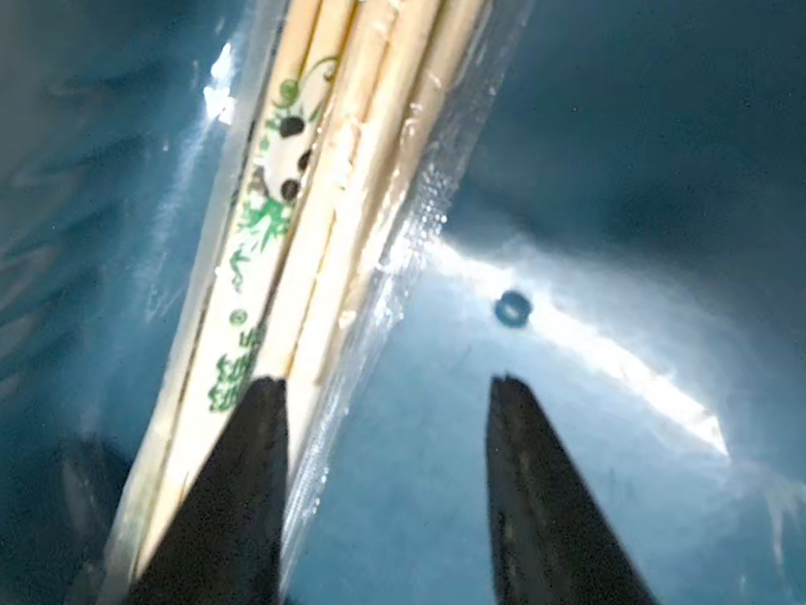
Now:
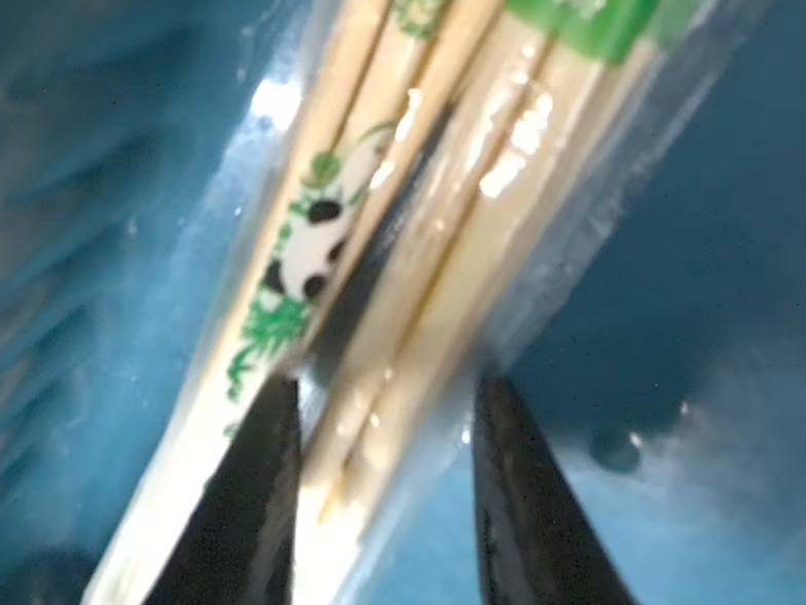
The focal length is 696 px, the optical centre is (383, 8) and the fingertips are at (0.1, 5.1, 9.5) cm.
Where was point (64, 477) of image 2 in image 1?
[91, 369]
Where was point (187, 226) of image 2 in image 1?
[191, 145]
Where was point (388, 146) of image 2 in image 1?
[334, 74]
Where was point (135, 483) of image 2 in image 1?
[154, 384]
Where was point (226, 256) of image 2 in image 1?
[220, 169]
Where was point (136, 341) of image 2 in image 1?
[151, 244]
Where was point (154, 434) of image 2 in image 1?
[167, 330]
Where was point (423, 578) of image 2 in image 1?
[376, 425]
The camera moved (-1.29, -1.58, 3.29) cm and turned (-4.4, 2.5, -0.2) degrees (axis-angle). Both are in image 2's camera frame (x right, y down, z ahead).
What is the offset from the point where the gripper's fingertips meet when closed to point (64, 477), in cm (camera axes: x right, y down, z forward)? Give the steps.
Match in image 1: (91, 369)
Lens distortion: small
Without the rotation = (91, 369) rotated by (4.4, -2.5, 0.2) degrees = (65, 309)
Shift in y = 309 − 477 = -168 px
Pixels from centre = 309 − 8 = 301 px
Depth = (focal length × move down − pixels from centre × move ahead) / shift = (696 × (-1.58) − 301 × 3.29) / (-168) = (-1099.68 − 990.29) / (-168) = -2089.97 / (-168) = 12.4 cm
Right of the camera ≈ -5.7 cm
Down from the camera ≈ 7.8 cm
Offset = (right, down, depth) − fingertips = (-5.7, 7.8, 12.4) − (0.1, 5.1, 9.5) = (-5.8, 2.7, 2.9) cm
Would the fingertips close on that exact spot? no
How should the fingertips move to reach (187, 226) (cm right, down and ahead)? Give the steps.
Match in image 1: (191, 145)
Lens distortion: small
Without the rotation = (191, 145) rotated by (4.4, -2.5, 0.2) degrees = (160, 91)
Shift in y = 91 − 226 = -135 px
Pixels from centre = 91 − 8 = 83 px
Depth = (focal length × move down − pixels from centre × move ahead) / shift = (696 × (-1.58) − 83 × 3.29) / (-135) = (-1099.68 − 273.07) / (-135) = -1372.75 / (-135) = 10.2 cm
Right of the camera ≈ -2.8 cm
Down from the camera ≈ 3.0 cm
Offset = (right, down, depth) − fingertips = (-2.8, 3.0, 10.2) − (0.1, 5.1, 9.5) = (-2.9, -2.1, 0.7) cm
Would the fingertips close on that exact spot? maybe
